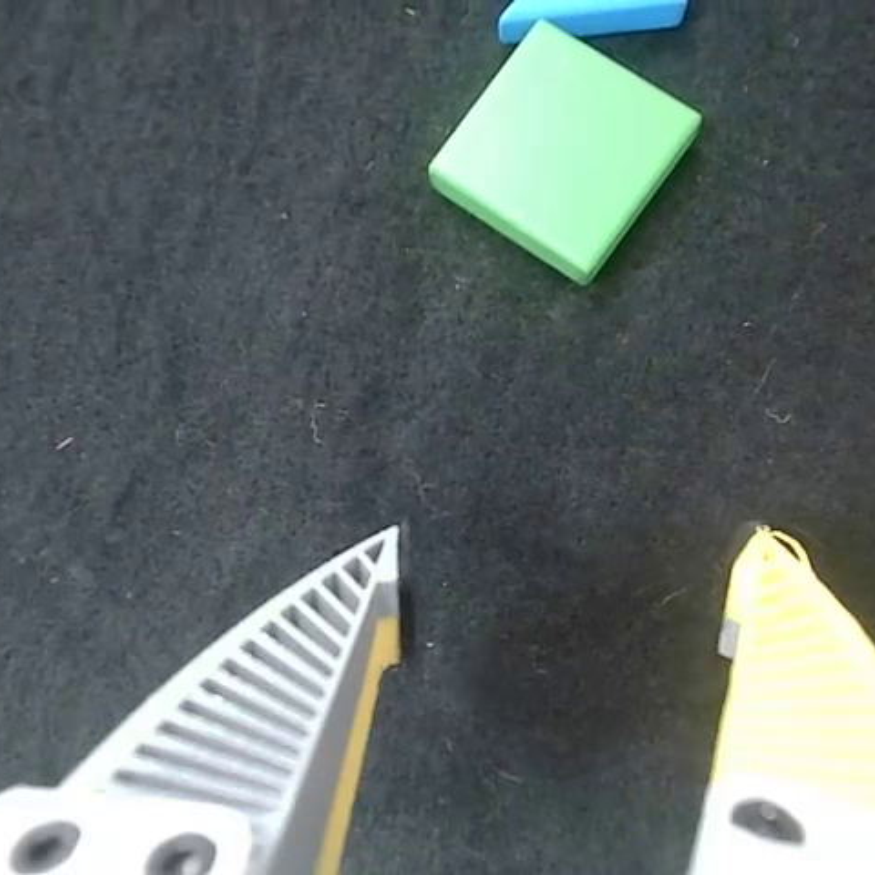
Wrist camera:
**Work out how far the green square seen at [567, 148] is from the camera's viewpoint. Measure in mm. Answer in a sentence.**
Seen from the camera, the green square seen at [567, 148] lies at a depth of 148 mm.

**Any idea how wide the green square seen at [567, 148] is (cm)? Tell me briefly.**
The green square seen at [567, 148] is roughly 3.6 cm across.

